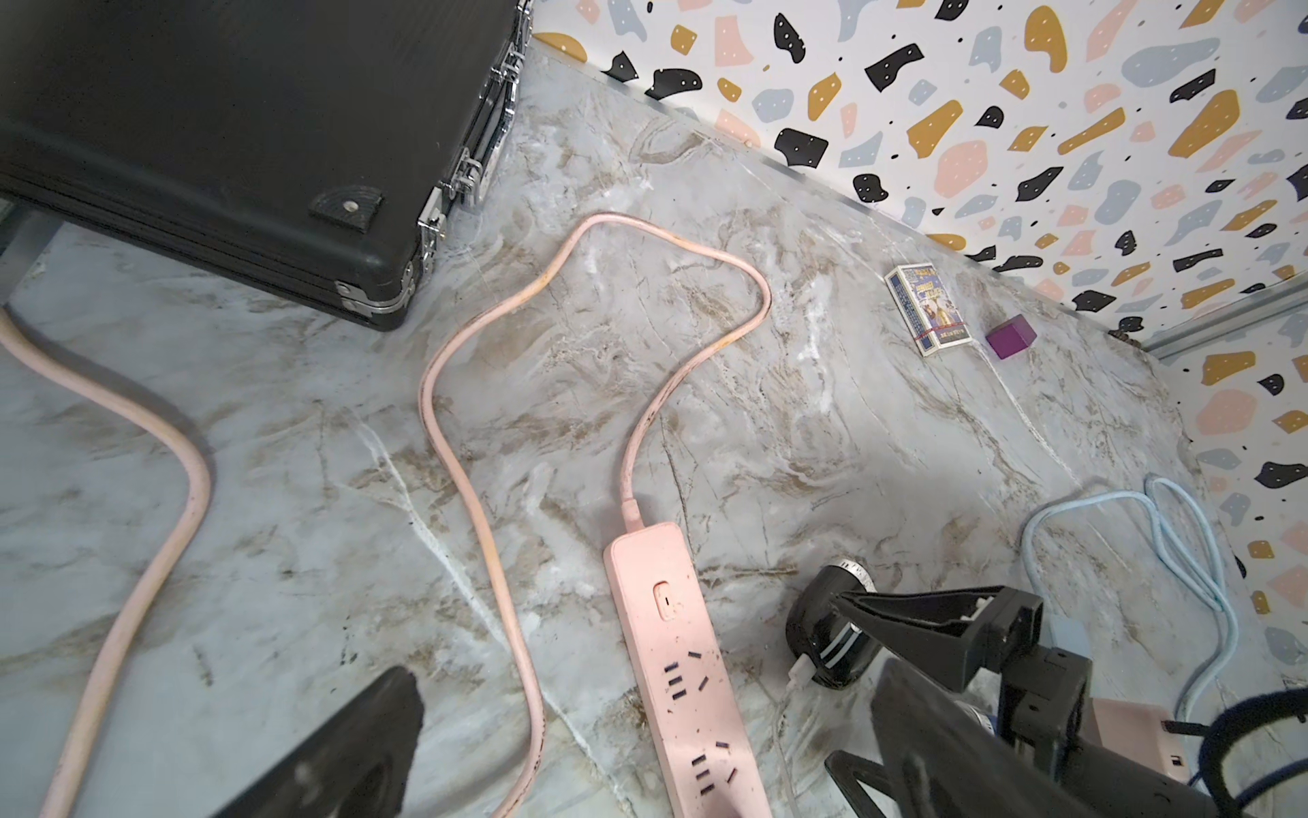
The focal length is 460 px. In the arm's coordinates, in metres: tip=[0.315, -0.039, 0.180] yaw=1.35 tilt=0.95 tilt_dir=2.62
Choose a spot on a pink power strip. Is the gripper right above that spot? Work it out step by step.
Pink power strip: at (706, 756)
Spot straight below the gripper: (523, 661)
Offset right in the image ≈ 0.091 m
Offset up in the image ≈ -0.041 m
Image right, in the arm's axes = (cos(yaw), sin(yaw)) = (cos(1.35), sin(1.35)) = (0.219, 0.976)
Image up, in the arm's axes = (-sin(yaw), cos(yaw)) = (-0.976, 0.219)
Move = offset right × image right + offset up × image up = 0.091 × (0.219, 0.976) + (-0.041) × (-0.976, 0.219) = (0.060, 0.080) m
Target = tip + move = (0.315, -0.039) + (0.060, 0.080) = (0.375, 0.041) m
Distance to move = √(0.060² + 0.080²) = 0.100 m
Lined up (within 0.02 m)? 0.100 ≥ 0.02, so no
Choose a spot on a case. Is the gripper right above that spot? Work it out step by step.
Case: at (274, 140)
Spot straight below the gripper: (523, 661)
Offset right in the image ≈ -0.145 m
Offset up in the image ≈ 0.206 m
Image right, in the arm's axes = (cos(yaw), sin(yaw)) = (cos(1.35), sin(1.35)) = (0.219, 0.976)
Image up, in the arm's axes = (-sin(yaw), cos(yaw)) = (-0.976, 0.219)
Move = offset right × image right + offset up × image up = -0.145 × (0.219, 0.976) + 0.206 × (-0.976, 0.219) = (-0.233, -0.096) m
Target = tip + move = (0.315, -0.039) + (-0.233, -0.096) = (0.082, -0.135) m
Distance to move = √((-0.233)² + (-0.096)²) = 0.252 m
Lined up (within 0.02 m)? 0.252 ≥ 0.02, so no
